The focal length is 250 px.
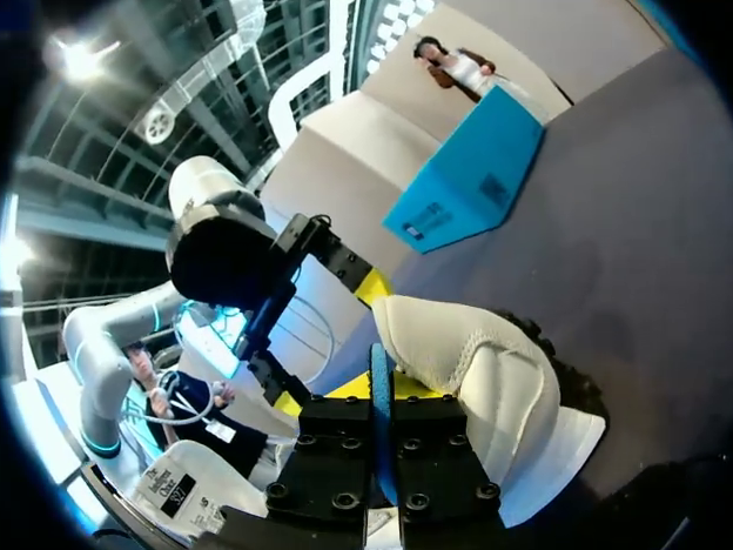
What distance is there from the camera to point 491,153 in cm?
32.0

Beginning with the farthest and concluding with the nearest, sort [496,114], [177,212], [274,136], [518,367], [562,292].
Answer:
[274,136]
[496,114]
[177,212]
[562,292]
[518,367]

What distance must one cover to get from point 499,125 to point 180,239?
1.532ft

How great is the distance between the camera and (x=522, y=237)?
248 millimetres

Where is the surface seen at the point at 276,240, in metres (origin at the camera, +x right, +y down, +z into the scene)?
(-0.067, -0.026, 0.174)

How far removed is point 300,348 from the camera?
1.950 meters

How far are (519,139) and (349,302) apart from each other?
171.1cm

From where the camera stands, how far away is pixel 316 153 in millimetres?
1630

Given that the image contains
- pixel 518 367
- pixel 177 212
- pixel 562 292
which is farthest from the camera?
pixel 177 212

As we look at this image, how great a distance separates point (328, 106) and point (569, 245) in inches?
81.03

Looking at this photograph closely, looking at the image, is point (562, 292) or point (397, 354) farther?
point (562, 292)

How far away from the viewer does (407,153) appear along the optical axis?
1.736 m

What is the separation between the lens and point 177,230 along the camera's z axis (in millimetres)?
126

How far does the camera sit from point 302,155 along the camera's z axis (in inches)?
65.29

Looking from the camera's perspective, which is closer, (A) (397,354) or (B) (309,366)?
(A) (397,354)

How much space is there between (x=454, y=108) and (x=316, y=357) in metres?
2.365

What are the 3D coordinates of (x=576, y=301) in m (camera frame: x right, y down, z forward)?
(0.147, 0.018, 0.128)

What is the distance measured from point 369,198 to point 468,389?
172.6cm

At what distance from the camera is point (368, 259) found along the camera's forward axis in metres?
1.897

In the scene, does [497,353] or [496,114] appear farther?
[496,114]

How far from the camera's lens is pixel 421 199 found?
0.412 metres

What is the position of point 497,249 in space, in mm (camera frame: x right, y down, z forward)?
(170, -34, 290)

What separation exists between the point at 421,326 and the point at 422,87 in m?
2.215
